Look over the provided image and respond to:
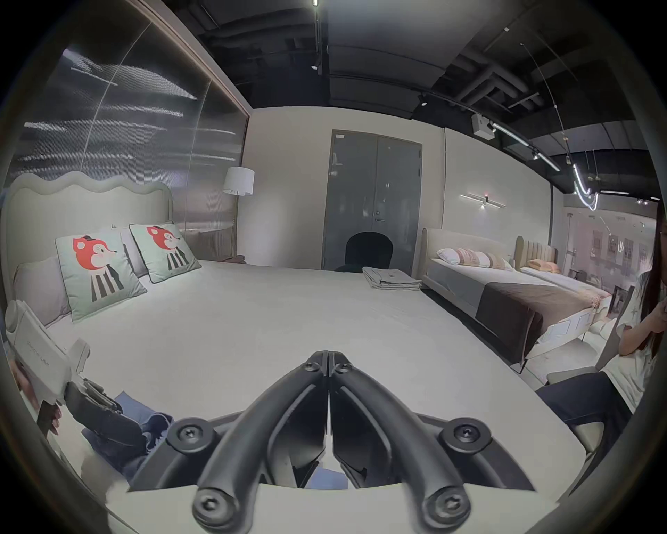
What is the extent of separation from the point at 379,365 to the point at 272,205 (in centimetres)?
280.6

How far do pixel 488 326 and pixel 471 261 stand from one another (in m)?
1.323

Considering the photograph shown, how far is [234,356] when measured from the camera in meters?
0.415

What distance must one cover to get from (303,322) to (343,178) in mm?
2582

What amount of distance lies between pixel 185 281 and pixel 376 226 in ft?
8.429

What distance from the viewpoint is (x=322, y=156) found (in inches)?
103.71

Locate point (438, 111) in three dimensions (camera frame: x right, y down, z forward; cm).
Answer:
(187.1, -278.0, 244.4)

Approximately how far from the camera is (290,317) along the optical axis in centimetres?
65.9

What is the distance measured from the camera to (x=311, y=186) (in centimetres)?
273.0

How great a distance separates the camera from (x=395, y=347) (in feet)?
1.713

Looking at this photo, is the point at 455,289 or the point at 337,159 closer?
the point at 455,289

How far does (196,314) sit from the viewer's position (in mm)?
573

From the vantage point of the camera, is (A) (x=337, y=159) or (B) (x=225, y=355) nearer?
(B) (x=225, y=355)

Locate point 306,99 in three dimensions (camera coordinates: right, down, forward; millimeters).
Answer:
(-430, -2722, 2408)

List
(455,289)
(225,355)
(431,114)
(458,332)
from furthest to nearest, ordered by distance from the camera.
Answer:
1. (431,114)
2. (455,289)
3. (458,332)
4. (225,355)

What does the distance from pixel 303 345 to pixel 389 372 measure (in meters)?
0.235

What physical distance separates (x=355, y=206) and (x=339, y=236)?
51.0cm

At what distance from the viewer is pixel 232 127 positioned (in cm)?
209.3

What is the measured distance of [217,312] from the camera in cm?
61.4

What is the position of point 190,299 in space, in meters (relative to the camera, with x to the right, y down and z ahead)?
(-0.593, 0.130, 0.674)

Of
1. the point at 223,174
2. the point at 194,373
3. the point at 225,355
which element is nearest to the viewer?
the point at 194,373

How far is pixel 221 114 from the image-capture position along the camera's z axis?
1758mm

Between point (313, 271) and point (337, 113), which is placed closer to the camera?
point (313, 271)
